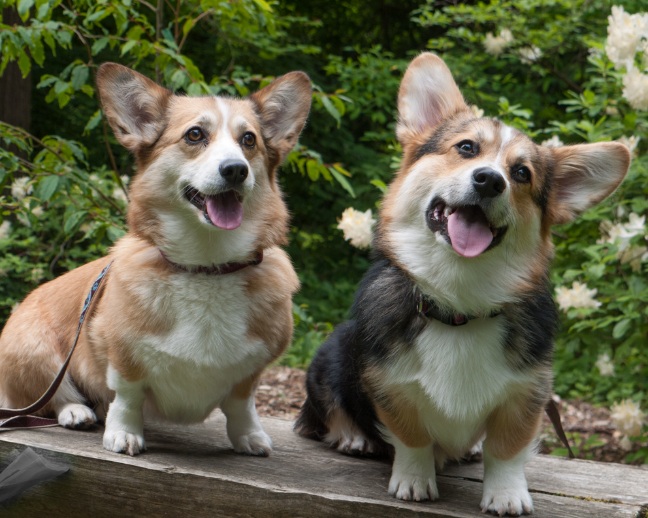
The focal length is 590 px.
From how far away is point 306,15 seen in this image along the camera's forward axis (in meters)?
8.82

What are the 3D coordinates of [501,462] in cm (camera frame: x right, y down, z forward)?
(58, 66, 192)

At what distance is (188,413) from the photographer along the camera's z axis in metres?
2.25

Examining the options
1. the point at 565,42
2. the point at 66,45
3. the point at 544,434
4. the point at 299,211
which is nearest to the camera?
the point at 66,45

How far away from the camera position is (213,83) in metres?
3.57

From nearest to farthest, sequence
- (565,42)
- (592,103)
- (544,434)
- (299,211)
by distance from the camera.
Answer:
(592,103), (544,434), (565,42), (299,211)

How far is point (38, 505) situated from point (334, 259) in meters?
5.24

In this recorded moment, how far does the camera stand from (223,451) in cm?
239

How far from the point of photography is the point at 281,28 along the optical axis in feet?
23.8

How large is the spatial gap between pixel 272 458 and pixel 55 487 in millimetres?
831

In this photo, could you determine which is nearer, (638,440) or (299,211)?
(638,440)

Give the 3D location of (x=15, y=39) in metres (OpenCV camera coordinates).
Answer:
(-1.46, -1.04, 2.78)

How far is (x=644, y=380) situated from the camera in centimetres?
343

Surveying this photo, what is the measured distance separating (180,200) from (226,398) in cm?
78

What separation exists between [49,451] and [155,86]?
1451 mm

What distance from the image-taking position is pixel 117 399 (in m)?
2.18

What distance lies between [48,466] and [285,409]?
193 cm

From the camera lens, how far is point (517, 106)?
324 cm

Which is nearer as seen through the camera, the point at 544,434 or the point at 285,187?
the point at 544,434

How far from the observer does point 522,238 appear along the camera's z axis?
6.57 feet

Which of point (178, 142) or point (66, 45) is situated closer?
point (178, 142)

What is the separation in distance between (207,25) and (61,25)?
11.8 feet

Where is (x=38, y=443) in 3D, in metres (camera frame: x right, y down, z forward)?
(-1.10, 0.71, 2.27)
